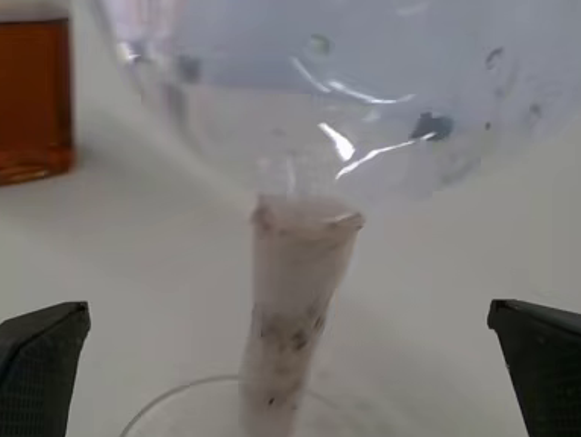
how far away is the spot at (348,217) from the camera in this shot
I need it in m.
0.081 m from the camera.
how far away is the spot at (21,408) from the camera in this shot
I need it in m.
0.067 m from the camera.
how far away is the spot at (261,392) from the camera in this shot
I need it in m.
0.118 m from the camera.
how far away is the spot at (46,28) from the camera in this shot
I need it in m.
0.225 m from the camera.
